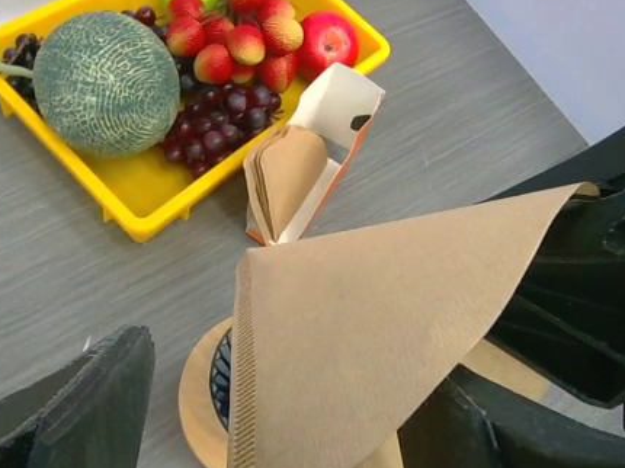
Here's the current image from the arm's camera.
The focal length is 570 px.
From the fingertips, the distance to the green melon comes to 35.7 centimetres.
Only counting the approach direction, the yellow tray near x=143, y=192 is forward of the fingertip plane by 33.7 centimetres.
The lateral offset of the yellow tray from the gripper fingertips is 13.0 centimetres left.
